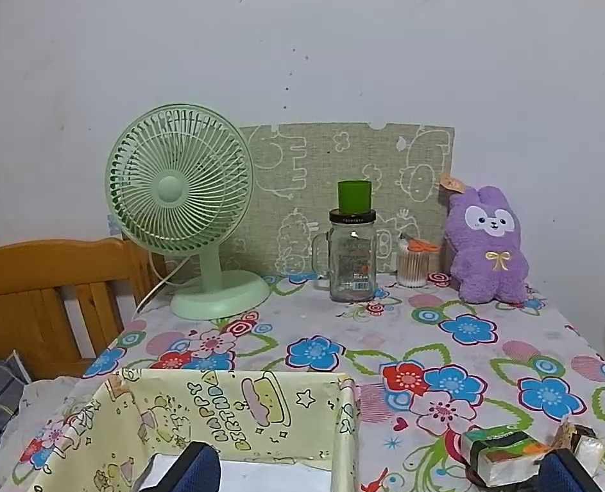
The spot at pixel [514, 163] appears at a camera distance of sixty-six centimetres.
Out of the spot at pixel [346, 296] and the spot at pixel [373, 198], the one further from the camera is the spot at pixel [373, 198].
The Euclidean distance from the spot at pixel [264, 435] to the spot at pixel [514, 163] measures sixty-five centimetres.
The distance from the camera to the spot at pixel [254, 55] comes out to sixty-six centimetres.
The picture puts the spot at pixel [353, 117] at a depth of sixty-eight centimetres.
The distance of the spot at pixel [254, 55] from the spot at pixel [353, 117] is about twenty-two centimetres.
